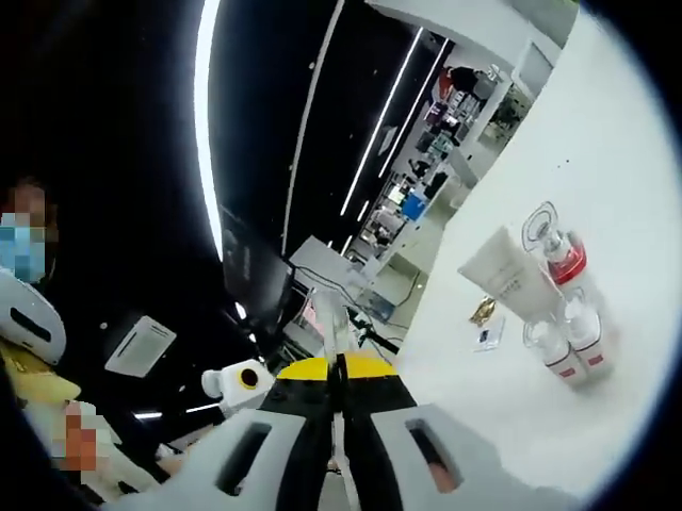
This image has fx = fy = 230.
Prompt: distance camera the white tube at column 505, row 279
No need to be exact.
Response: ~15 cm.

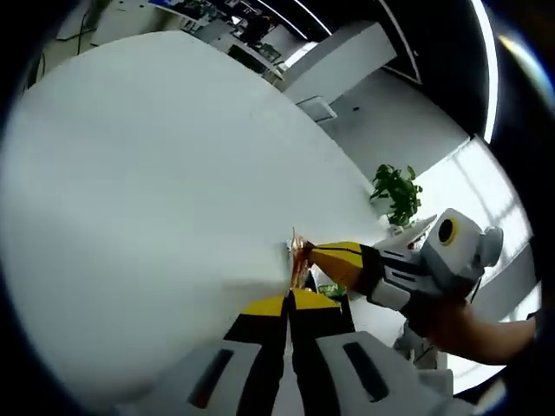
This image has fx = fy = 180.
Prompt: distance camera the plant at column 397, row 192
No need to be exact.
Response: ~83 cm.

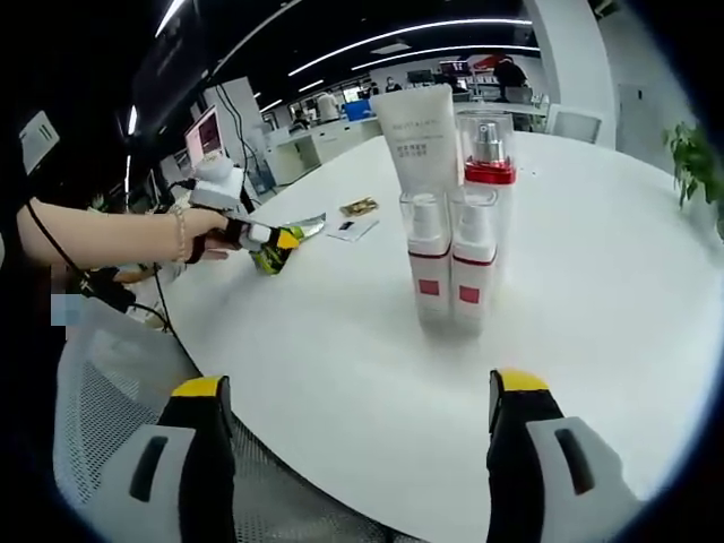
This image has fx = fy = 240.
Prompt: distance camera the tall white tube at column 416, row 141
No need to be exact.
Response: ~15 cm.

